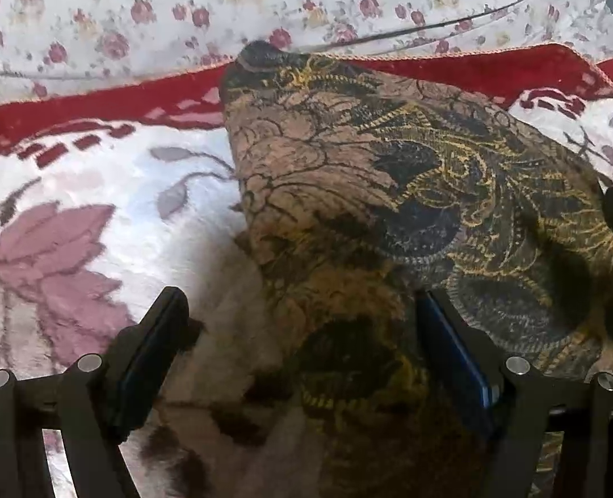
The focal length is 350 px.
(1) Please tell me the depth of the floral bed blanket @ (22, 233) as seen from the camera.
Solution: 6.5 inches or so.
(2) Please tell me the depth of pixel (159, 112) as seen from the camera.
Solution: 10.4 inches or so.
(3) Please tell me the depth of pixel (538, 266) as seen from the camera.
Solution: 5.5 inches or so.
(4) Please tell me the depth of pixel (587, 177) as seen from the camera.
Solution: 6.5 inches or so.
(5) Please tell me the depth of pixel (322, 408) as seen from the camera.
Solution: 3.7 inches or so.
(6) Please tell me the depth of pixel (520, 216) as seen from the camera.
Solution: 6.0 inches or so.
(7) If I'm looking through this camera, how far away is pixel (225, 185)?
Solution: Somewhere near 8.1 inches.
